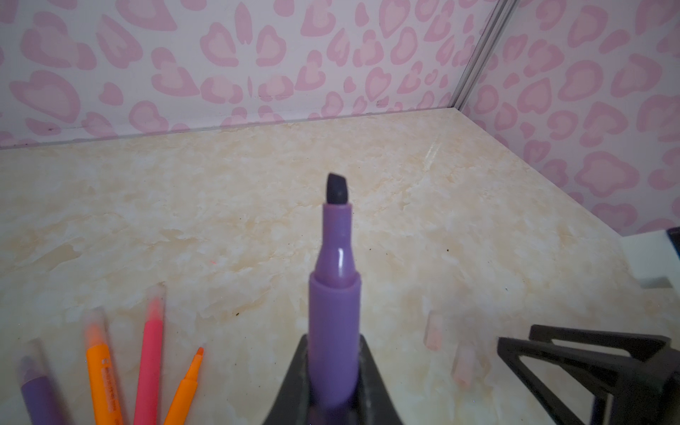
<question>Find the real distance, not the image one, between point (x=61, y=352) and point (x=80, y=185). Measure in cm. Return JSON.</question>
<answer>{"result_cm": 22.8}</answer>
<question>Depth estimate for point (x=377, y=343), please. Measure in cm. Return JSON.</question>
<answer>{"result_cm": 26.5}</answer>
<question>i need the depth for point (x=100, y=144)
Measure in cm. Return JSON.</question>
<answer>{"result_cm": 40.1}</answer>
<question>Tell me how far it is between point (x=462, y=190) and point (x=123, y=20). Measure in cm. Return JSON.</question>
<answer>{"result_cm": 61.2}</answer>
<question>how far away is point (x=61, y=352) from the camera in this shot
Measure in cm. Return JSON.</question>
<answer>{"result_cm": 22.0}</answer>
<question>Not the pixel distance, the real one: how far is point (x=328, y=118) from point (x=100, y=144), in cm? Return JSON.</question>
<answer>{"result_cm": 43.6}</answer>
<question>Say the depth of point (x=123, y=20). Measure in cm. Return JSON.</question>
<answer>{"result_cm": 35.1}</answer>
